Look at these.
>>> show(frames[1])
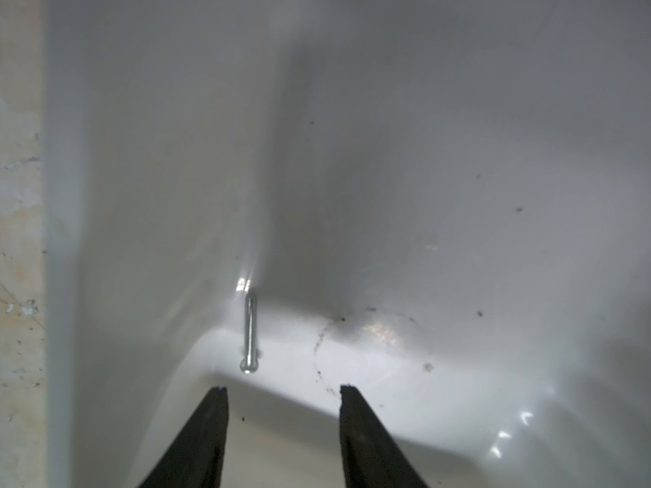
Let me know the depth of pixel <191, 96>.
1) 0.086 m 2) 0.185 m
1
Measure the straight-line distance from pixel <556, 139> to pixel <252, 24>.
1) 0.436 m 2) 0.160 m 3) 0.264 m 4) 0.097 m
4
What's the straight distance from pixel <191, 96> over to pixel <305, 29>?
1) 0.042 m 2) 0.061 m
1
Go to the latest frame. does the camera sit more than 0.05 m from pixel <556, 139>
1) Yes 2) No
1
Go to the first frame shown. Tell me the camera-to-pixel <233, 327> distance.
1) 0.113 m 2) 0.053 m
1
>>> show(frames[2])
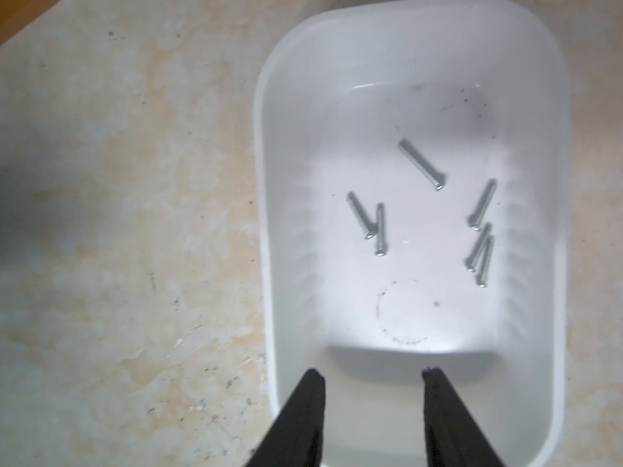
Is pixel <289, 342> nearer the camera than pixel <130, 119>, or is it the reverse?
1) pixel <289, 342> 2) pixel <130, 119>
1
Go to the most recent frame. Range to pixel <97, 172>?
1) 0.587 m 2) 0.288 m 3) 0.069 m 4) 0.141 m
2
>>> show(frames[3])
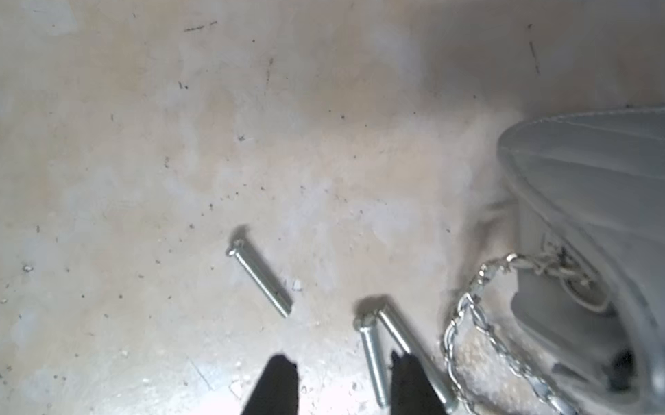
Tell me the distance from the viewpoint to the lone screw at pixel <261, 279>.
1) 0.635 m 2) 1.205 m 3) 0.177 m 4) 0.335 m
3
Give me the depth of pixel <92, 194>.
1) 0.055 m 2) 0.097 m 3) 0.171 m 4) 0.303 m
3
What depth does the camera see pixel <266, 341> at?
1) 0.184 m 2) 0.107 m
1
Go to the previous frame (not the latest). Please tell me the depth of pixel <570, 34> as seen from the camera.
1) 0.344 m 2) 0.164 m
2
